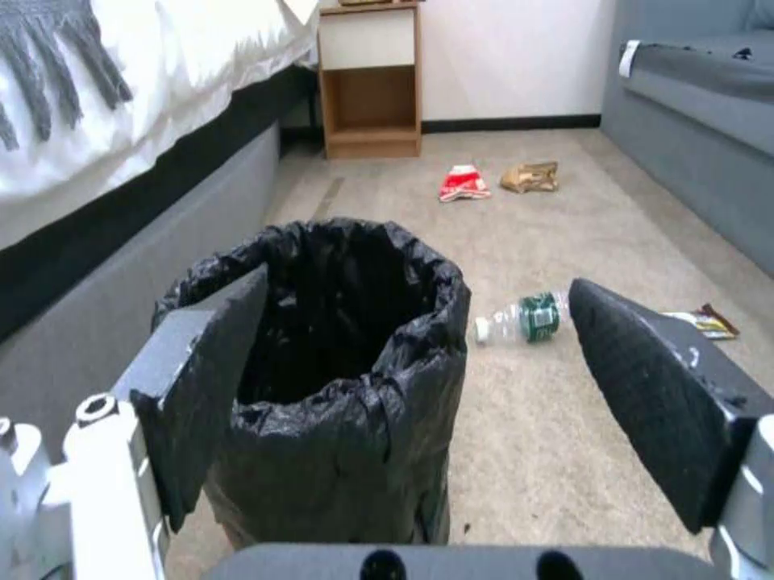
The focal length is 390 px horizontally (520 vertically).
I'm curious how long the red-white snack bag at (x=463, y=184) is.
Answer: Approx. 13.7 centimeters.
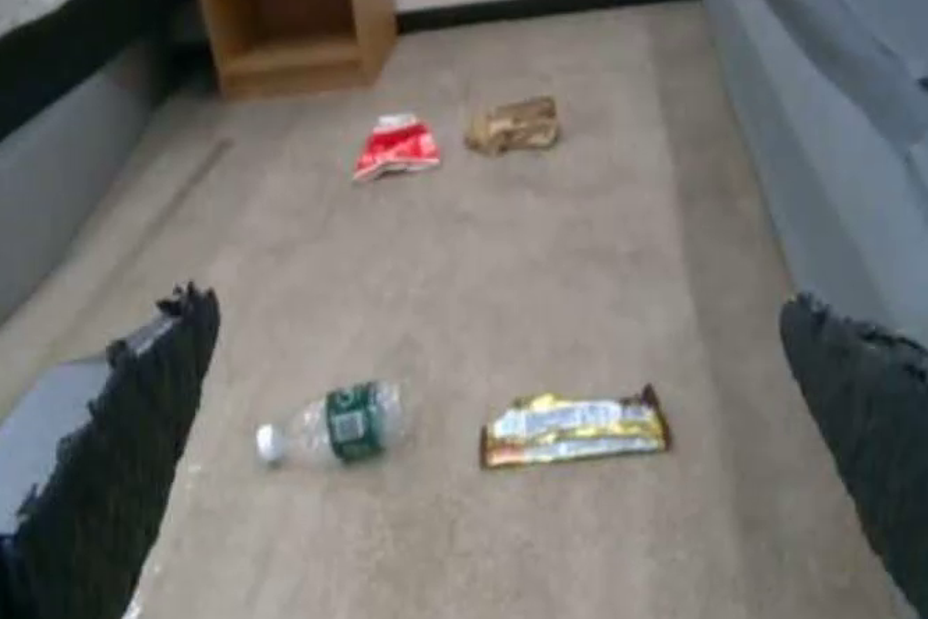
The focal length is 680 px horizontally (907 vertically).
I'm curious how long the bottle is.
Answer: Approx. 17.6 centimeters.
